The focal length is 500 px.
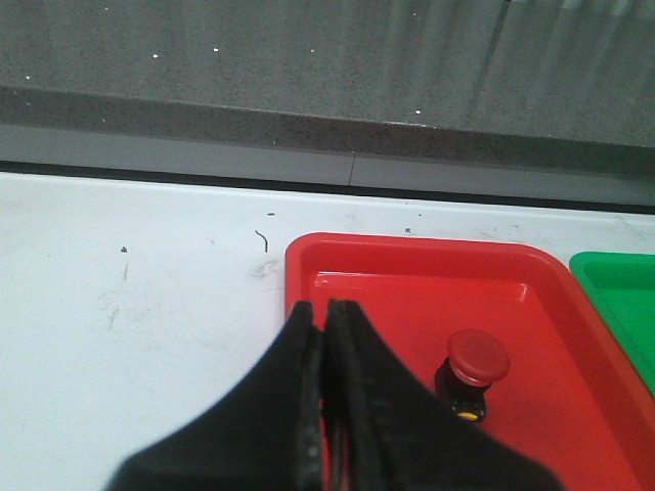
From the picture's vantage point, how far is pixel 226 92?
1.732 feet

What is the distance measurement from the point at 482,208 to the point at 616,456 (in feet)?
0.988

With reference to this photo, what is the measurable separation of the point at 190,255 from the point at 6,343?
15.6cm

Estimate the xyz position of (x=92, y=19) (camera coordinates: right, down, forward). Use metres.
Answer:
(-0.303, -0.261, 0.651)

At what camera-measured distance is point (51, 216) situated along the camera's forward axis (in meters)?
0.484

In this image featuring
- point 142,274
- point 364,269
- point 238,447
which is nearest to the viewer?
point 238,447

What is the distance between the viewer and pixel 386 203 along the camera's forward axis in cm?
57.5

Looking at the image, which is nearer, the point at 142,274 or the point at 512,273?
the point at 142,274

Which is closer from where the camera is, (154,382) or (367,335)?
(367,335)

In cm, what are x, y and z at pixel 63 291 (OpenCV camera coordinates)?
(-21.5, 5.6, 41.2)

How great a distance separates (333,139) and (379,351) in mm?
450

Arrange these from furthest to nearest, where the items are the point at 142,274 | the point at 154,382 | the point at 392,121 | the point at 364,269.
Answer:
the point at 392,121
the point at 364,269
the point at 142,274
the point at 154,382

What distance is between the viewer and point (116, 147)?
52.9cm

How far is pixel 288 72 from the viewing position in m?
0.596

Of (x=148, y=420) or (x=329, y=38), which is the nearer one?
(x=148, y=420)

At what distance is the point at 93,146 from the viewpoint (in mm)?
528

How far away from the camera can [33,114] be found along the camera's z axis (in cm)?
49.7

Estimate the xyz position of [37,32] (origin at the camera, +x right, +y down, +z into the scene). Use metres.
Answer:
(-0.340, -0.223, 0.592)

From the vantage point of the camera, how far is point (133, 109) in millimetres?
499

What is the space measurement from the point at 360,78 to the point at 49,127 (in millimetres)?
344

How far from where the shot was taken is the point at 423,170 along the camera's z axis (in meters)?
0.575

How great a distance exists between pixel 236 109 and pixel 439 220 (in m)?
0.249

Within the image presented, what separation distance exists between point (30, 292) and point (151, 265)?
0.094 metres
